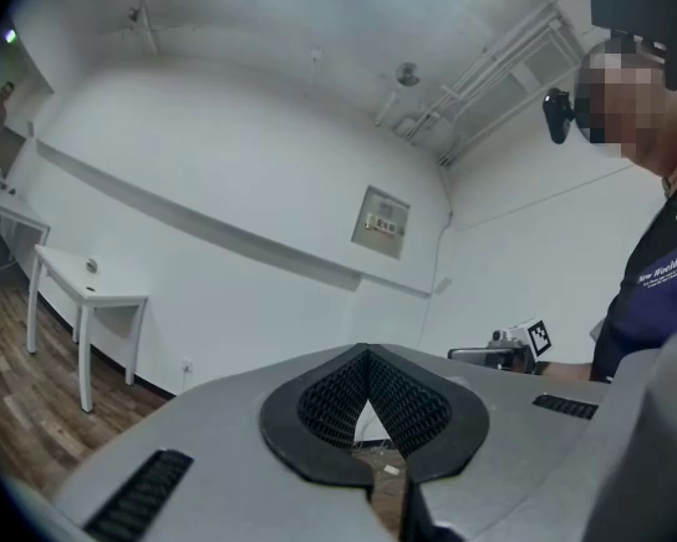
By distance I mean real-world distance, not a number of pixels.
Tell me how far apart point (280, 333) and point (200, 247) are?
0.919m

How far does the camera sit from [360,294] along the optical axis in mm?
1531

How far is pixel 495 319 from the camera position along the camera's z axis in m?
1.002

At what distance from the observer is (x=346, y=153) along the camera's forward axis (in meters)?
1.558

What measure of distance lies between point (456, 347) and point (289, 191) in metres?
1.791

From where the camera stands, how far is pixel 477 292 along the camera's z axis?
1.217 m

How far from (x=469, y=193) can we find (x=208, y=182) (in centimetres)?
237.1

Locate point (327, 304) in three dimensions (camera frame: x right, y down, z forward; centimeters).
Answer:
(-8.8, 27.7, 154.8)

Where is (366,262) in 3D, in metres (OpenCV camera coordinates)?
(0.229, -0.070, 1.526)

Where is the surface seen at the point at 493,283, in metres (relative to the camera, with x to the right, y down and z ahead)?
(1.117, 0.113, 1.100)

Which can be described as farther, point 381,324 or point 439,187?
point 439,187

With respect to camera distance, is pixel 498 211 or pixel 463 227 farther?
pixel 463 227

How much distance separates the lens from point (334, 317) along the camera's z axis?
155.0 cm

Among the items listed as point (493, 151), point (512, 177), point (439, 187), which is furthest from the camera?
point (439, 187)

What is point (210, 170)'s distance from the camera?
1.256 m

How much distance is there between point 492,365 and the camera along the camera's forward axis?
233mm

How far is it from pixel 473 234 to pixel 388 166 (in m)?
1.062

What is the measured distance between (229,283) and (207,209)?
57.4 centimetres

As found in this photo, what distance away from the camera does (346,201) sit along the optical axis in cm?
152.2

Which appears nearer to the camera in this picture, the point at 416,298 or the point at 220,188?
the point at 220,188

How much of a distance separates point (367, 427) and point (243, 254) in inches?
69.73

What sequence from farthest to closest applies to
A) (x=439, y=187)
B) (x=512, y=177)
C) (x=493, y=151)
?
(x=439, y=187) → (x=493, y=151) → (x=512, y=177)

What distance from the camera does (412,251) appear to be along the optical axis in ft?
5.393
